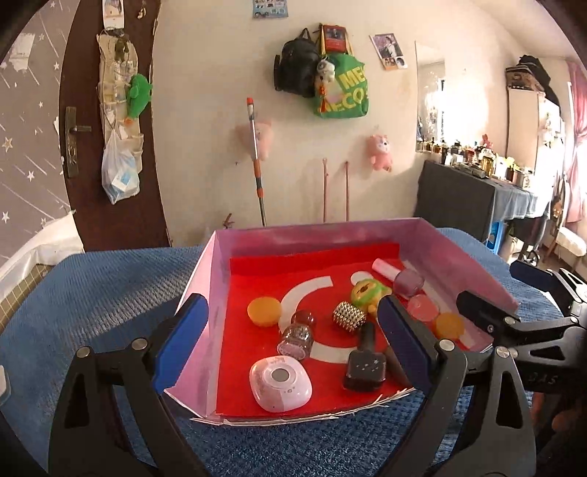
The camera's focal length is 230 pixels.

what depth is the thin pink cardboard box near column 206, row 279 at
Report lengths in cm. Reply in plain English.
The thin pink cardboard box near column 206, row 279 sits 23.3 centimeters from the camera.

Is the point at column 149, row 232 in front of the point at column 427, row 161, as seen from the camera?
yep

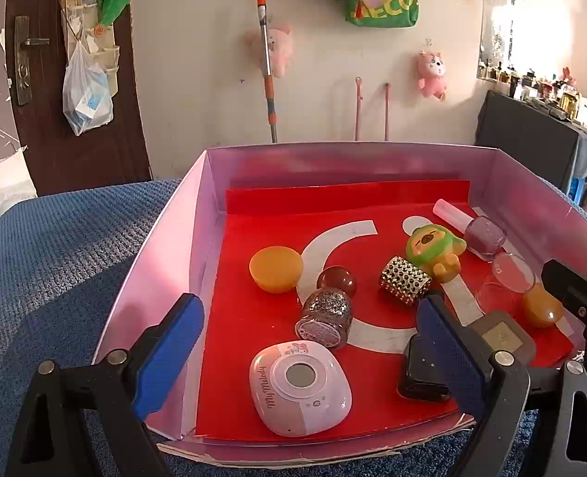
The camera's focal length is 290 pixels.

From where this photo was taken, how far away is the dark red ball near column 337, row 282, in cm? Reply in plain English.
The range from the camera to the dark red ball near column 337, row 282 is 17.7 centimeters.

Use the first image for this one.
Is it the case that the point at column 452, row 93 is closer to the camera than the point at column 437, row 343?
nope

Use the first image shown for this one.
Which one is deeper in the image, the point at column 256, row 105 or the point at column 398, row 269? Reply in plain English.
Comparing the point at column 256, row 105 and the point at column 398, row 269, the more distant object is the point at column 256, row 105.

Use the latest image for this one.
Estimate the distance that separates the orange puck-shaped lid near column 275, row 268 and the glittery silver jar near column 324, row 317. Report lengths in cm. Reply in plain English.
The Euclidean distance from the orange puck-shaped lid near column 275, row 268 to the glittery silver jar near column 324, row 317 measures 5.8 centimeters.

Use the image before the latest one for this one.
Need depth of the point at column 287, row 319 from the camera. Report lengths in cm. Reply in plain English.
In camera coordinates, the point at column 287, row 319 has a depth of 24.1 centimeters.

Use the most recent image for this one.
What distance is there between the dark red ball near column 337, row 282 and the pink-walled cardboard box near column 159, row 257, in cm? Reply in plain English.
The distance of the dark red ball near column 337, row 282 from the pink-walled cardboard box near column 159, row 257 is about 10.9 centimeters.

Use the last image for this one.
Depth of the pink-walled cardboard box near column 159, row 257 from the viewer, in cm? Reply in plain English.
The pink-walled cardboard box near column 159, row 257 lies at roughly 15.0 centimeters from the camera.

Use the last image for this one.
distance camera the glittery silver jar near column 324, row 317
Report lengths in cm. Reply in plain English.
The distance from the camera to the glittery silver jar near column 324, row 317 is 15.3 centimeters.

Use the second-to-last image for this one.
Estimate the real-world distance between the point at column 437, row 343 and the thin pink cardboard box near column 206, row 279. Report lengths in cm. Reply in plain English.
From the point at column 437, row 343 to the thin pink cardboard box near column 206, row 279 it is 22.4 centimeters.

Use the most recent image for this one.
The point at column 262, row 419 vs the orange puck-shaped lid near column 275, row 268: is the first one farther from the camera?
nope

